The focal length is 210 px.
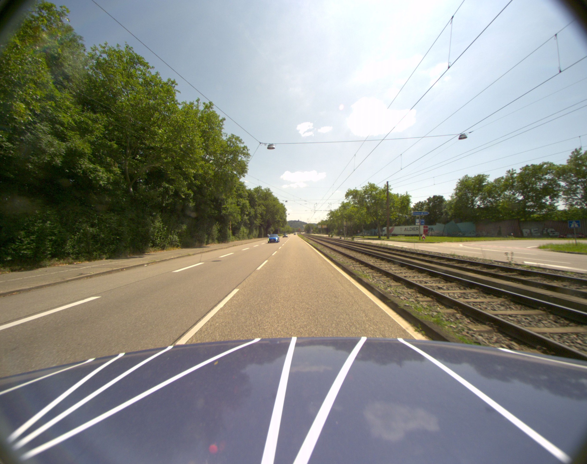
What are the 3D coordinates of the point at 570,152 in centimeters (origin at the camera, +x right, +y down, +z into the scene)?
(5711, -1698, 4269)

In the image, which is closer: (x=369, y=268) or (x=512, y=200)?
(x=369, y=268)

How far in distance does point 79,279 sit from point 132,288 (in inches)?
134

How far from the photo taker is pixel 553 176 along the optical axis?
43.9 m

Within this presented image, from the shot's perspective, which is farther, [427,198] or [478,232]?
[427,198]

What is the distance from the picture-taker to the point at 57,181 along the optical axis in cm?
1146

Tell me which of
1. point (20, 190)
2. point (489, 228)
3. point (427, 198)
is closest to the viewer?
point (20, 190)

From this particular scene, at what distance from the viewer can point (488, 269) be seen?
26.7ft

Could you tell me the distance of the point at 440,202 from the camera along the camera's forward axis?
235 feet

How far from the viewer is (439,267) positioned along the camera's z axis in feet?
28.9

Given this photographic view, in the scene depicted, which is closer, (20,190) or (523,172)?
(20,190)

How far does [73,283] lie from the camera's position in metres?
7.97

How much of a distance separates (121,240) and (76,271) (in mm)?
5193

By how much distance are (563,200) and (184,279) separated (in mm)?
73755

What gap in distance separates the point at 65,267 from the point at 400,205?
5069cm

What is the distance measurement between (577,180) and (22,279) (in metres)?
77.4

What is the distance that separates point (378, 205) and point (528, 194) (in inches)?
1301

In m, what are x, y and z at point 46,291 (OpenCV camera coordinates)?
(-8.52, 1.95, 7.07)

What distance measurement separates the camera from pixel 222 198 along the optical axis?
30.8 metres

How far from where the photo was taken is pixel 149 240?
17.1 metres

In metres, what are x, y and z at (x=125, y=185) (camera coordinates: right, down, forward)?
(-11.63, -3.37, 14.18)

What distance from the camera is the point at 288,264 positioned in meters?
10.9

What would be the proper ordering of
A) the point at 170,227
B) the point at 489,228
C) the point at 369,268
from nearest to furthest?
the point at 369,268 → the point at 170,227 → the point at 489,228
